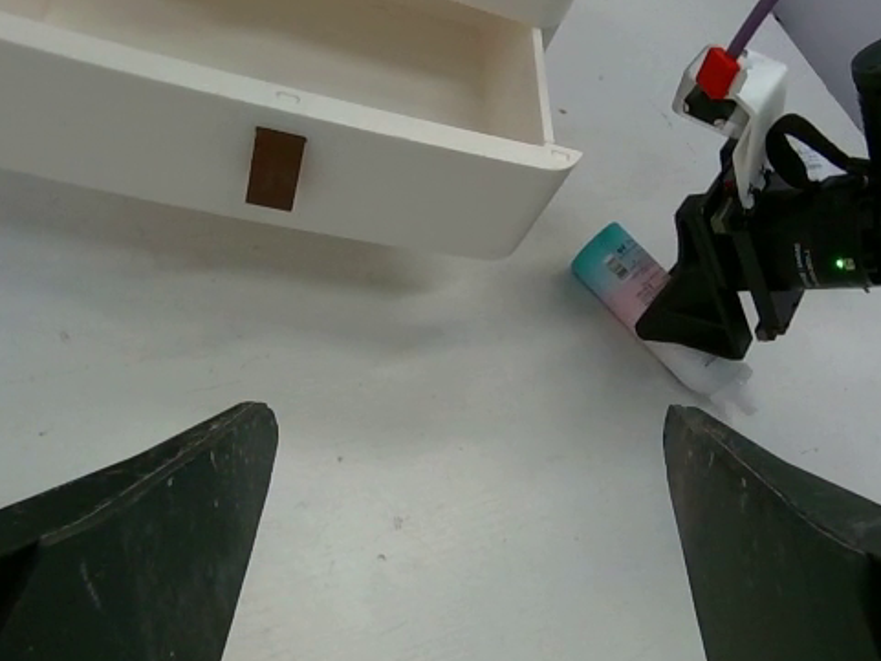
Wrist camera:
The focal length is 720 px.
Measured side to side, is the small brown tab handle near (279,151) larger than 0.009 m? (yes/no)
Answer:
Yes
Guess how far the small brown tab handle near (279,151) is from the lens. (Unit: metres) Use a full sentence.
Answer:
The camera sees the small brown tab handle near (279,151) at a depth of 0.30 m.
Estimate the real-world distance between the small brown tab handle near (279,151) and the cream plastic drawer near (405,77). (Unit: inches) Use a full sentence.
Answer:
A string stretched from the small brown tab handle near (279,151) to the cream plastic drawer near (405,77) would measure 5 in.
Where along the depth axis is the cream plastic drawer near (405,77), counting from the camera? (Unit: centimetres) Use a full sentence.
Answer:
The estimated depth of the cream plastic drawer near (405,77) from the camera is 41 cm.
